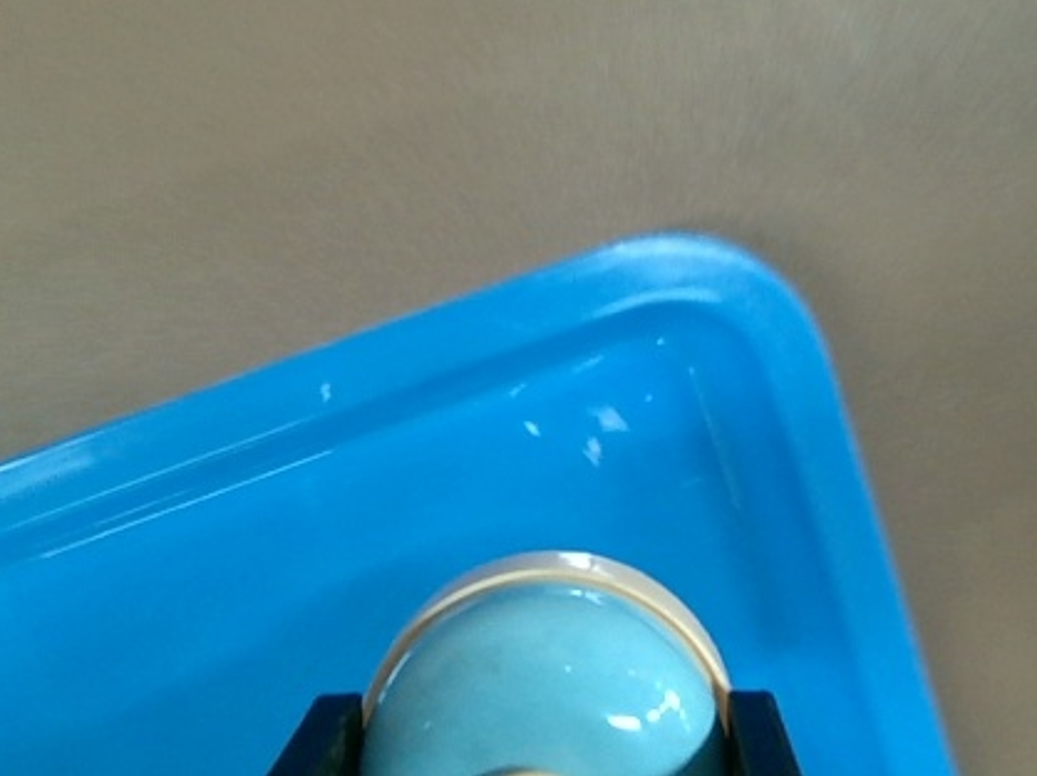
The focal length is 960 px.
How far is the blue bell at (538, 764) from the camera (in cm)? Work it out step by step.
Real size ≈ 5.3 cm
Endpoints: (363, 764), (725, 764)
Size in the image = 725 - 363 = 362 px
Distance from the camera = focal length * real size / size in the image = 960 * 5.3 / 362 = 14.1 cm
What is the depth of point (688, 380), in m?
0.238
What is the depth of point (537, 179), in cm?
23.0
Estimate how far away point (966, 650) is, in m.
0.261
